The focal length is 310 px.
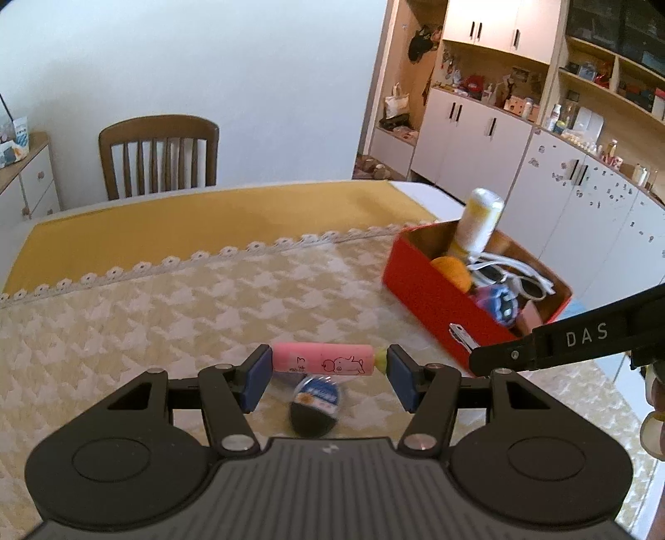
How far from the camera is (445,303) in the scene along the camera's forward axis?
0.920 ft

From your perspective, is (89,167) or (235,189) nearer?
(235,189)

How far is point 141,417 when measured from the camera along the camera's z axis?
0.198ft

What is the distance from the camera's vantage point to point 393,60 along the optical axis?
8.164 ft

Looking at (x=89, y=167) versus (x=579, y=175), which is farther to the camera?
(x=579, y=175)

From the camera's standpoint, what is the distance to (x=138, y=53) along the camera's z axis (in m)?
0.663

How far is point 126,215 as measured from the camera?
1.248ft

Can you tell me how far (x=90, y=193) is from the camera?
86.4cm

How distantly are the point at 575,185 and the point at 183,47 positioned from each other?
6.909 feet

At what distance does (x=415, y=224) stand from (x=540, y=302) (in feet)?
0.765

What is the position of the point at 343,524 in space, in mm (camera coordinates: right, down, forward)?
(2, 39, 38)

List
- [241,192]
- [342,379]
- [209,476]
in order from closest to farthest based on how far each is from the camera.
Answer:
1. [209,476]
2. [342,379]
3. [241,192]

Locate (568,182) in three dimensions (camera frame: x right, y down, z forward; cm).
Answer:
(148.1, -58.6, 143.4)

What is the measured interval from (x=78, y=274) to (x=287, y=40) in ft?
3.475

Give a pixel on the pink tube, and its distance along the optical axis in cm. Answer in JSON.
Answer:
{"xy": [322, 359], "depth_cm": 14.6}

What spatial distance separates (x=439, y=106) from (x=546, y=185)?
1113 millimetres

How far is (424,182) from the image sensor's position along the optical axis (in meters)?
2.634

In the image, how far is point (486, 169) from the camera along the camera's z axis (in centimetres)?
196.5
